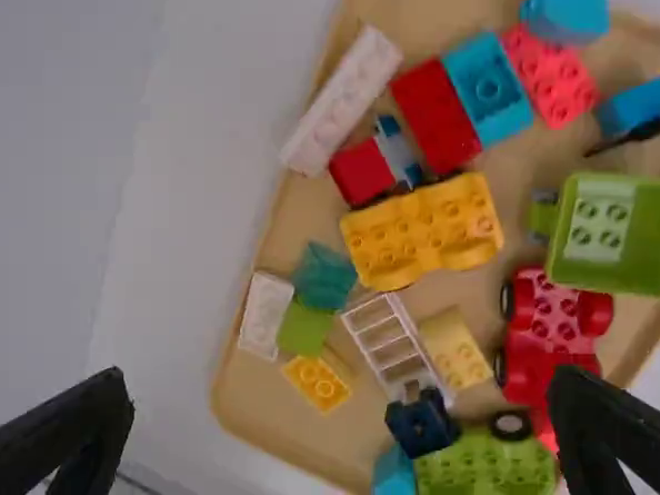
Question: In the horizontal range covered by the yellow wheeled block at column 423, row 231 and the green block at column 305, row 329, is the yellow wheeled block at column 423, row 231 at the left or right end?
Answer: Right.

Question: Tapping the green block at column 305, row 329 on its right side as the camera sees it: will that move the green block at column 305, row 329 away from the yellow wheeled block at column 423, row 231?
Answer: Yes.

